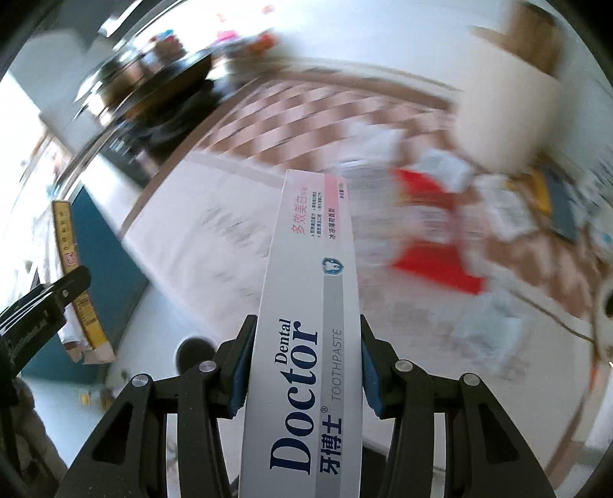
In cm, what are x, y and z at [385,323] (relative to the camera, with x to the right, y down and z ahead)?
(8.1, 6.3, 21.8)

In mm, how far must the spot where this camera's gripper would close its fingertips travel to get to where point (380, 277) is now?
137

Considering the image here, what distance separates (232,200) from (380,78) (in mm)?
398

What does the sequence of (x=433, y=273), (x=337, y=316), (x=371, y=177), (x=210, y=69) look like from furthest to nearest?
(x=210, y=69)
(x=371, y=177)
(x=433, y=273)
(x=337, y=316)

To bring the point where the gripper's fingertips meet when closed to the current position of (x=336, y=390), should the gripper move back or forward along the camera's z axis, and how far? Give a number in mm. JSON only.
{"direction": "back", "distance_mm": 49}

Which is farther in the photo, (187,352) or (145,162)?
(187,352)

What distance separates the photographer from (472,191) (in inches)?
10.00

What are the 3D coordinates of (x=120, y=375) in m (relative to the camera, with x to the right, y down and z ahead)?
(-1.216, 0.775, 1.091)

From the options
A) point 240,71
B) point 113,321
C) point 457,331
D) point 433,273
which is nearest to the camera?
point 457,331

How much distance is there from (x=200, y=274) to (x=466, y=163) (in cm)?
40.7

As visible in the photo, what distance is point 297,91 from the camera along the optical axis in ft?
1.308

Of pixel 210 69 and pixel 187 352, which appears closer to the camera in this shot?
pixel 210 69

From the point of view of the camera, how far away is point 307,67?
43.8 centimetres

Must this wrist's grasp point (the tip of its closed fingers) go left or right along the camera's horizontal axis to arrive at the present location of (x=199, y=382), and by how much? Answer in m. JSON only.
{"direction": "left", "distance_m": 0.035}

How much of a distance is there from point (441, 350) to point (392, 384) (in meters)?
0.169

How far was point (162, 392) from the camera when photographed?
0.197ft

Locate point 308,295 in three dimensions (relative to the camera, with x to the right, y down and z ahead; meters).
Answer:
(0.002, 0.017, 0.108)

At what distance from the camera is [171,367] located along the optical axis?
41.30 inches

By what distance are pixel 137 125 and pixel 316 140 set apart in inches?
18.55

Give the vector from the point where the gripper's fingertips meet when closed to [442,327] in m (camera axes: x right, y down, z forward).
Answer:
(0.141, 0.033, 0.076)

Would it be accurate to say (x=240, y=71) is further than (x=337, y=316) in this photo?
Yes

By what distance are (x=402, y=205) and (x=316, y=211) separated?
173mm

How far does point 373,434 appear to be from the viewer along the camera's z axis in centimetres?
18.4

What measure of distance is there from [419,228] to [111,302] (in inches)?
60.81

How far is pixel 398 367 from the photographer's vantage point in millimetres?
73

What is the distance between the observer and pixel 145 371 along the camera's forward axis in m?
1.070

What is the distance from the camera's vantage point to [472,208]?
0.249 meters
